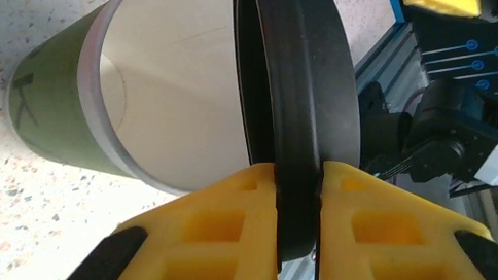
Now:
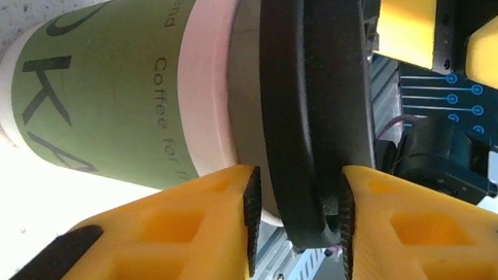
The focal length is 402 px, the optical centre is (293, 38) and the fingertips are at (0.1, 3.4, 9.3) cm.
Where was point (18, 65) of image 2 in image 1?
[11, 85]
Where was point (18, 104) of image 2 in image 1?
[12, 115]
